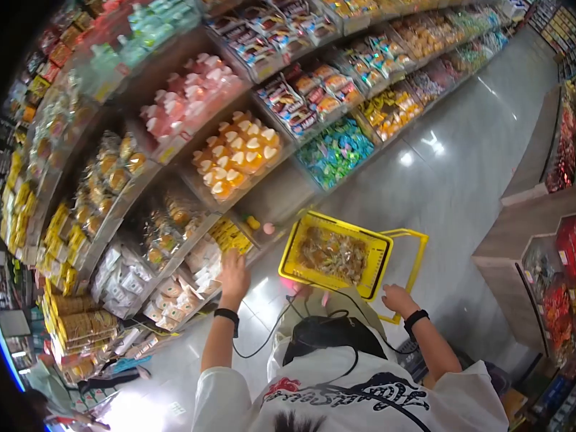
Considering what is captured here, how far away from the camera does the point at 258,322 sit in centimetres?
131.6

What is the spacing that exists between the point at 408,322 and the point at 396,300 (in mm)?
78

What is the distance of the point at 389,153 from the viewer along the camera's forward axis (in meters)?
1.332

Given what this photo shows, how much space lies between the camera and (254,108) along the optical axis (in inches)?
25.65

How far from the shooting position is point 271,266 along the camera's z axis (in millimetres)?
1478

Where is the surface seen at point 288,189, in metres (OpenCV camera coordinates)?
(0.001, -0.108, 0.886)

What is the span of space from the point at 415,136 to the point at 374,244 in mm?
1000

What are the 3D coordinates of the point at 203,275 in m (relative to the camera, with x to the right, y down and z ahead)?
(-0.321, 0.216, 0.766)

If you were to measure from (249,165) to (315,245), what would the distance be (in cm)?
55.7

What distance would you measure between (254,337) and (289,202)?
992 mm

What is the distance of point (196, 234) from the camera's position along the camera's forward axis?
619mm

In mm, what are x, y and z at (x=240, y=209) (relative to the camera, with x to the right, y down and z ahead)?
(-207, -27, 945)

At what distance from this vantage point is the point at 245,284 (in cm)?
57.8

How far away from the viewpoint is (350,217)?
1.481 meters

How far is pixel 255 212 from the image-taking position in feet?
2.985

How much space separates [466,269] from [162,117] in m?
1.739

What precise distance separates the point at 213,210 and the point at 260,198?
0.327m

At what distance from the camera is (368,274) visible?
0.926 m
